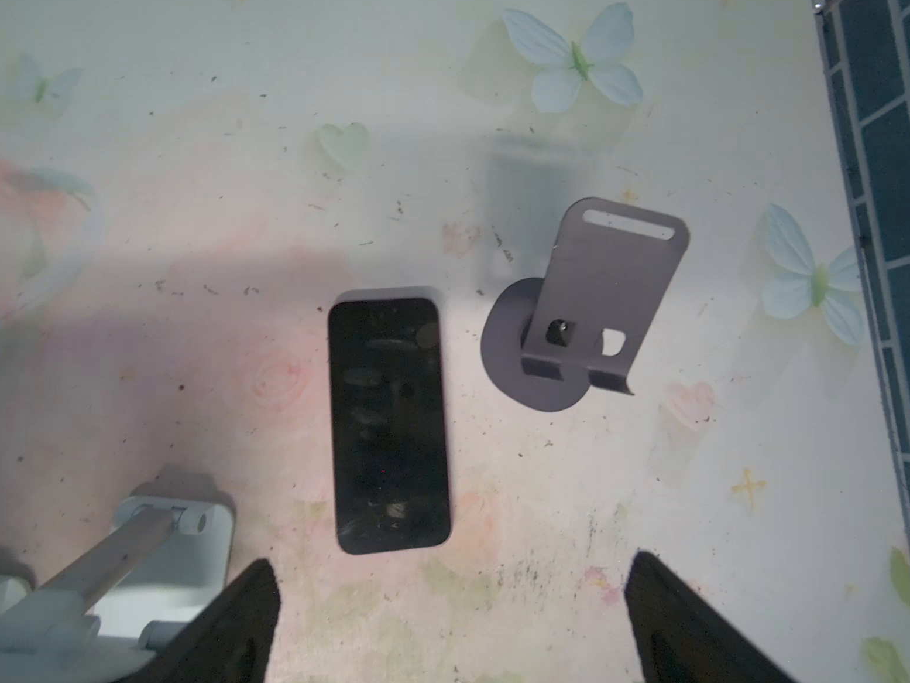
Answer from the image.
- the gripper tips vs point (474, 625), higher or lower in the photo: Higher.
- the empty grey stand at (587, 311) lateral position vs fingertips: 7.3 centimetres right.
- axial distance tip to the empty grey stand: 12.4 centimetres.
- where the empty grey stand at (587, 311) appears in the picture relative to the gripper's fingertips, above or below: Above.
